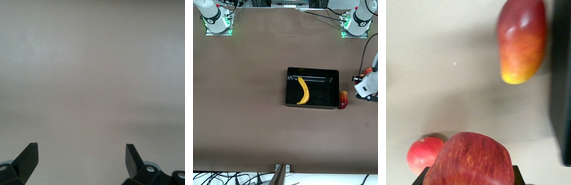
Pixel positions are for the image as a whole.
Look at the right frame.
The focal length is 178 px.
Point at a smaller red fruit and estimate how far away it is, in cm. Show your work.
Pixel: (424, 154)
Opposite edges: (412, 171), (432, 136)
Apparent span = sqrt((432 - 412)**2 + (171 - 136)**2) = 40 px
Physical span ~ 7.4 cm
Depth = focal length * physical span / apparent span = 178 * 7.4 / 40 = 32.9 cm
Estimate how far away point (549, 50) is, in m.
0.269
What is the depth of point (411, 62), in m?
0.288
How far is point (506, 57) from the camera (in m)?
0.233
